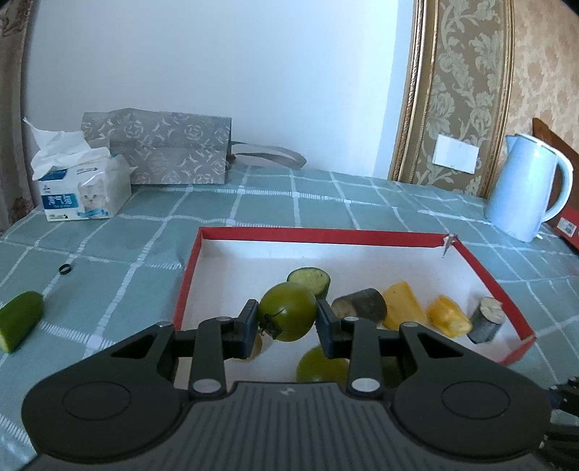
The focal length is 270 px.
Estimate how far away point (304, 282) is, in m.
0.208
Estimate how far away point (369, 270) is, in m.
0.291
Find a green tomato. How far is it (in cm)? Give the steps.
Position in the image: (288, 308)
Endpoints: (268, 333), (307, 288)
Apparent size = sqrt((307 - 268)^2 + (333 - 288)^2) = 60 px
True size: about 3.1 cm
Distance = focal length * true size / apparent size = 270 * 3.1 / 60 = 13.9 cm
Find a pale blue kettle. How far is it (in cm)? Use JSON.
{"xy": [505, 205], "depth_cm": 46.6}
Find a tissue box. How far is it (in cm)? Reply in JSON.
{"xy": [93, 190], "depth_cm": 29.7}
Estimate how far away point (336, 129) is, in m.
0.720
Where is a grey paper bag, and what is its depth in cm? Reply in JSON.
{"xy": [169, 148], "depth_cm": 41.8}
